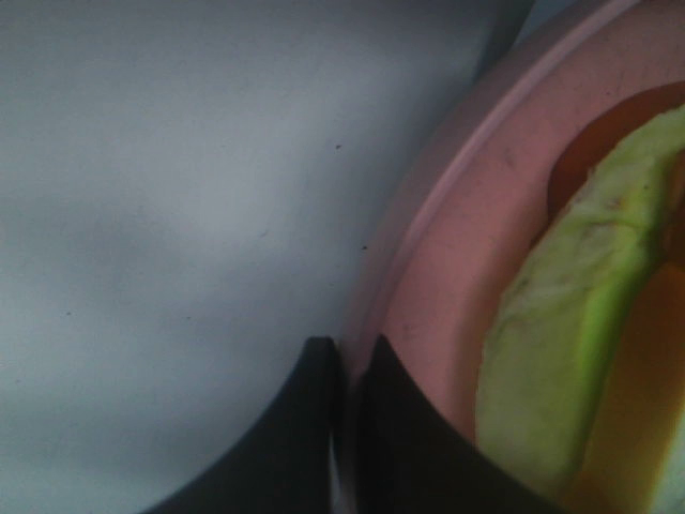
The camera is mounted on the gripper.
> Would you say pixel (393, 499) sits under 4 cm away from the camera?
no
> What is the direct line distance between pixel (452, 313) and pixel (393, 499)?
5.9 cm
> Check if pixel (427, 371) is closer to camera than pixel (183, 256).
yes
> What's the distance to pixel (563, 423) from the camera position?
11.9 cm
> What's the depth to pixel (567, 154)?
11.4 cm
